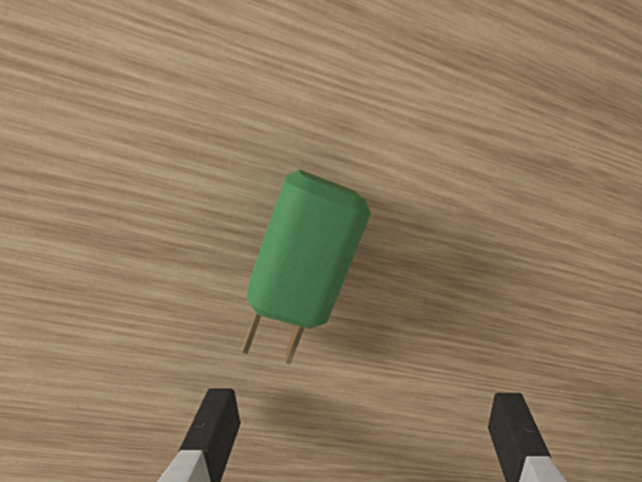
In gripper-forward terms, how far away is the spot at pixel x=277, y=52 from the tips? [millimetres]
Roughly 29 millimetres.

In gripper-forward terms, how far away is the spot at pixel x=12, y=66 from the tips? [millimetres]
Roughly 16 millimetres.

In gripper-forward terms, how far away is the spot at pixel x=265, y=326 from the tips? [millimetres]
Roughly 14 millimetres.

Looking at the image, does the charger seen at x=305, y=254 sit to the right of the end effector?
No

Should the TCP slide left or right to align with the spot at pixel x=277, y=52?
Looks like left.

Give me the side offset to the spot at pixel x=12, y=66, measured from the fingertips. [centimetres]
I'd say 8.7 centimetres to the left.

